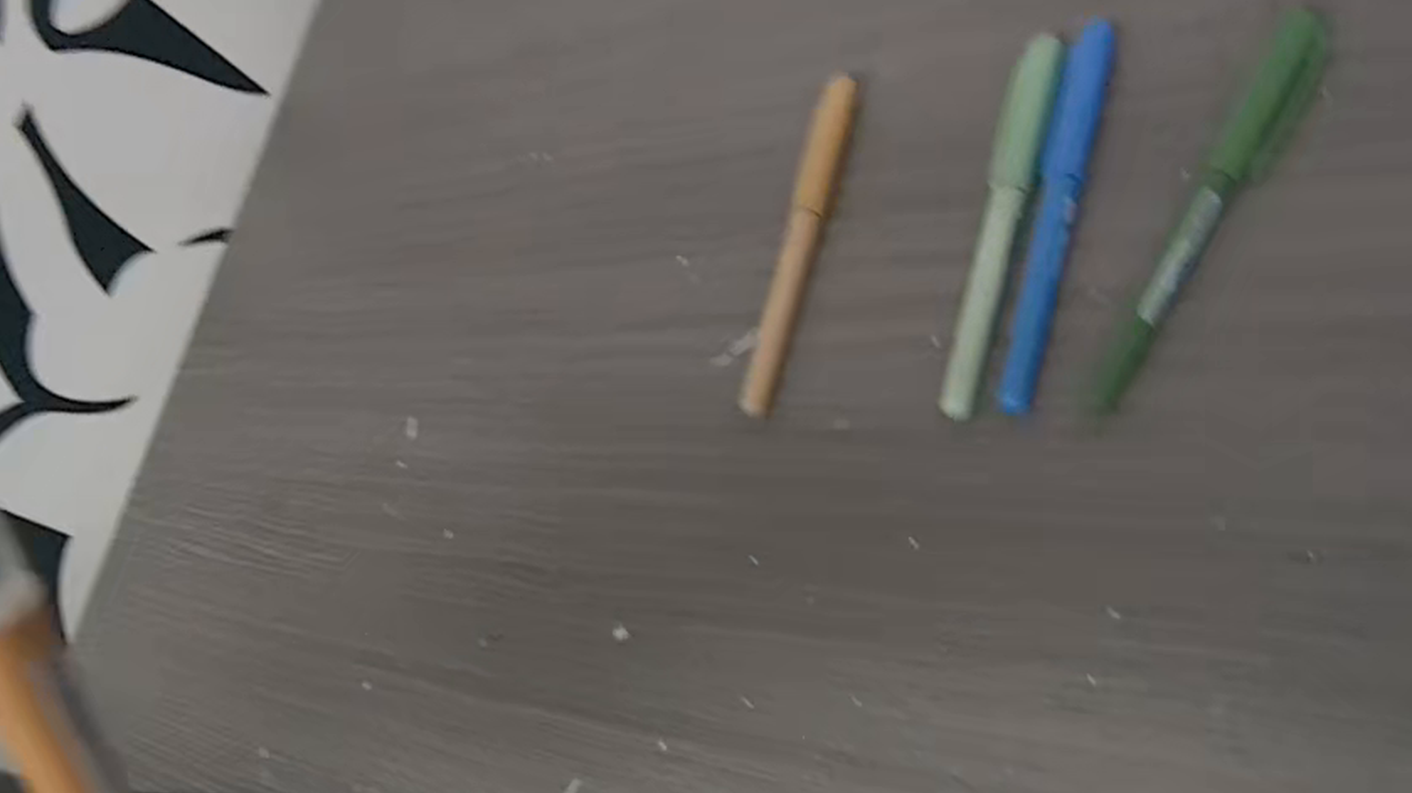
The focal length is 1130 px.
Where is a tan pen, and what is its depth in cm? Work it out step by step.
Pixel: (838, 96)
Edge pixels: (755, 417), (845, 77)
Apparent size = √((845 − 755)² + (417 − 77)²) = 352 px
Real size ≈ 13.9 cm
Depth = focal length × real size / apparent size = 1130 × 13.9 / 352 = 44.6 cm
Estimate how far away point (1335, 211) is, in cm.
34.0
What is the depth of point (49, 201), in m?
0.726
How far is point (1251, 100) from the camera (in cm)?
35.7
